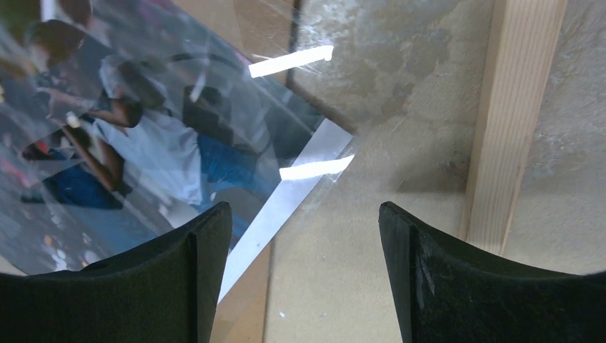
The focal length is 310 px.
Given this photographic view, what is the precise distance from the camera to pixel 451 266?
0.077m

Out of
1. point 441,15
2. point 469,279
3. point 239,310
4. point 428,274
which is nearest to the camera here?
point 469,279

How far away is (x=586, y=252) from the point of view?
14.1 centimetres

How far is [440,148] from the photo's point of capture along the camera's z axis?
0.140m

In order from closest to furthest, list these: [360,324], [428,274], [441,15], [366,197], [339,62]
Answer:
[428,274]
[441,15]
[339,62]
[366,197]
[360,324]

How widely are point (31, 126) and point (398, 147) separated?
25.8cm

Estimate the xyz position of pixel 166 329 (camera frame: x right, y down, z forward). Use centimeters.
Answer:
(-3.8, 4.0, 8.1)

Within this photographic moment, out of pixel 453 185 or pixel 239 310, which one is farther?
pixel 239 310

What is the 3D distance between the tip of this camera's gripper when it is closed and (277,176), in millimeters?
32

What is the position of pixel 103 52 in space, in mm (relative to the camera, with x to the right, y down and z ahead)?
(-113, -69, 169)

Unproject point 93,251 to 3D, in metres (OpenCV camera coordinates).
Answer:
(-0.202, 0.070, 0.288)

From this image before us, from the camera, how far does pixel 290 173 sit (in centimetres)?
16.9

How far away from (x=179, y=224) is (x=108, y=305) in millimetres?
175

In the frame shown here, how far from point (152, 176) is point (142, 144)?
0.023 metres

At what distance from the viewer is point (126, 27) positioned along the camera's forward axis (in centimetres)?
15.7

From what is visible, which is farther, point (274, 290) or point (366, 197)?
point (274, 290)

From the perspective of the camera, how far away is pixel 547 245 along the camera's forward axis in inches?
5.74

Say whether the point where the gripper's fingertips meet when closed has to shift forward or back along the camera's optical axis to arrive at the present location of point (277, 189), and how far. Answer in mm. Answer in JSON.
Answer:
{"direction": "forward", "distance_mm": 28}

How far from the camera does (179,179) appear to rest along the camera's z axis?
20.1 cm

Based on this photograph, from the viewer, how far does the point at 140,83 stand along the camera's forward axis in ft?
0.565

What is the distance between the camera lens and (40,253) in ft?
1.071

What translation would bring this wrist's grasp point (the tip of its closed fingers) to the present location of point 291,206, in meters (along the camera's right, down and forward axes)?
(-0.009, 0.002, 0.031)

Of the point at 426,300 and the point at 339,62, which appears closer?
the point at 426,300

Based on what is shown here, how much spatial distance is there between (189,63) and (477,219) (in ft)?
0.533

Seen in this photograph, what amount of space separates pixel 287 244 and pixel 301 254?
0.011 metres

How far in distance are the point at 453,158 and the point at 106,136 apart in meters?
0.210

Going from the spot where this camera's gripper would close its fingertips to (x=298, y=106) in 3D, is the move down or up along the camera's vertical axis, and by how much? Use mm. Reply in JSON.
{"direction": "up", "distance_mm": 49}
